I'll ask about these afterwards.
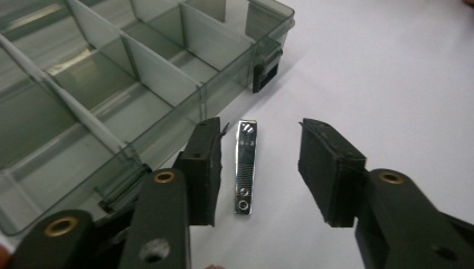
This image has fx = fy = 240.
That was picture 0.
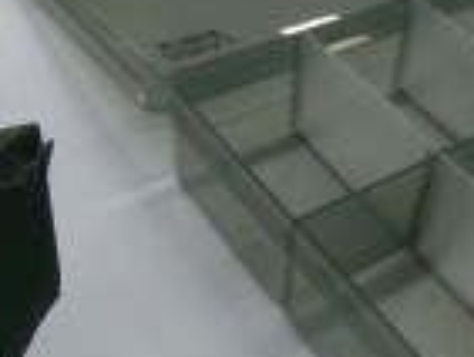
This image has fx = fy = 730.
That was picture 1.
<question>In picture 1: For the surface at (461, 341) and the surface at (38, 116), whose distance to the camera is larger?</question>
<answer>the surface at (38, 116)</answer>
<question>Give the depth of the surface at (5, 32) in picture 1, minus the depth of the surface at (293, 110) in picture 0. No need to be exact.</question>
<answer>12 cm</answer>
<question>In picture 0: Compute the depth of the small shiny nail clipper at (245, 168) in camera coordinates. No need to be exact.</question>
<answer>14 cm</answer>
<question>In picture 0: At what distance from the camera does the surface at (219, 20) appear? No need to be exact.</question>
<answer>21 cm</answer>
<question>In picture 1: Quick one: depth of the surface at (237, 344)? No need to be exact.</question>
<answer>20 cm</answer>
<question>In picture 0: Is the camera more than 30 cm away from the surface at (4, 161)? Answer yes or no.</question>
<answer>no</answer>
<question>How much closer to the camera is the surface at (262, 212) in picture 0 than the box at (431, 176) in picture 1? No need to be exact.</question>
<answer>6 cm</answer>
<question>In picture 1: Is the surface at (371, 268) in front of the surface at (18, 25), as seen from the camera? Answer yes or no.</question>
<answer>yes</answer>
